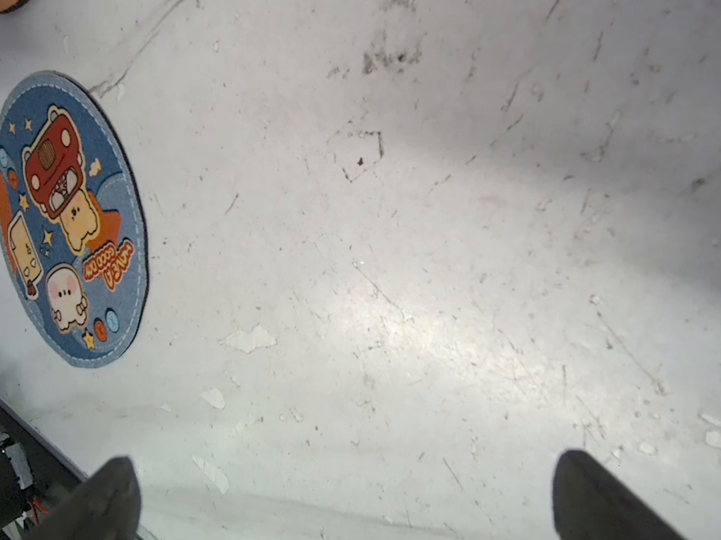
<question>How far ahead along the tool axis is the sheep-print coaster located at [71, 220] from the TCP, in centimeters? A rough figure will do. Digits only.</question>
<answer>20</answer>
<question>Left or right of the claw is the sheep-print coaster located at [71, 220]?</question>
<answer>left</answer>
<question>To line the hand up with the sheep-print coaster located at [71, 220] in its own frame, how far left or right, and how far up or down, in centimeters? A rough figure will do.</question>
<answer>18 to the left; 4 down</answer>
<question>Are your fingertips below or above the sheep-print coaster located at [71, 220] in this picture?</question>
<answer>below</answer>
